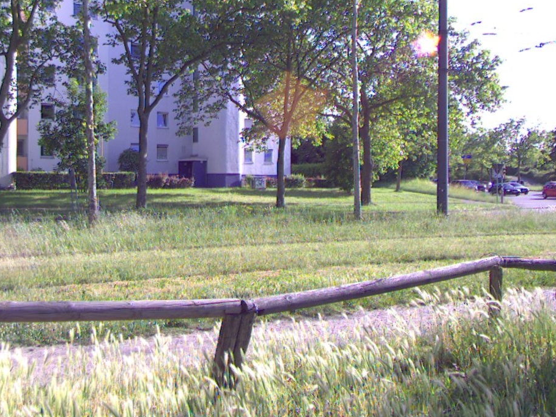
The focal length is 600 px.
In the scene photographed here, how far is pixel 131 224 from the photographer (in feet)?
41.0

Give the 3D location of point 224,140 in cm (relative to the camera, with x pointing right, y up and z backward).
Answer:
(-458, 554, -5153)

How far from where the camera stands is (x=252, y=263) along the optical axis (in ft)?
30.7

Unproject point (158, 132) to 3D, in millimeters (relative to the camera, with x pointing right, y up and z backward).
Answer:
(-10422, 6301, -51617)

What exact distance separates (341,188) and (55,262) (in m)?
42.7

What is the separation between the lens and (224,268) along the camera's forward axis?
29.1 ft

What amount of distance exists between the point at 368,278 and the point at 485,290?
4.76 ft

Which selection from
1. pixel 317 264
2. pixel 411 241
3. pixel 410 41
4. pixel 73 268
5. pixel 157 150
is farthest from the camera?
pixel 157 150

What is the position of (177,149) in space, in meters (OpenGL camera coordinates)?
(-9.04, 5.05, -53.00)

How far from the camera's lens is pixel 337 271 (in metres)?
8.92

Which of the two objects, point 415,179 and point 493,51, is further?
point 415,179

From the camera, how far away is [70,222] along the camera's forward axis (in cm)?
1397

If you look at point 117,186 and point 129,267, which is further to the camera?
point 117,186

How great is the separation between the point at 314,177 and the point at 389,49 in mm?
27893

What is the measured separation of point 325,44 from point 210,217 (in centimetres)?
1721

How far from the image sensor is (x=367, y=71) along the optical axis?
3431 centimetres

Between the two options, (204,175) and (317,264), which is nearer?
(317,264)

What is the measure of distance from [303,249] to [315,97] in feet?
84.6

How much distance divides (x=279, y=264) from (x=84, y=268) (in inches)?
112

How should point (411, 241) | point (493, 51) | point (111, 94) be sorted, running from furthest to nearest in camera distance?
point (111, 94) → point (493, 51) → point (411, 241)

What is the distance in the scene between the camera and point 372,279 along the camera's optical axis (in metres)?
7.92

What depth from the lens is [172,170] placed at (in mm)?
52732

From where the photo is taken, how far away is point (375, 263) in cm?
956
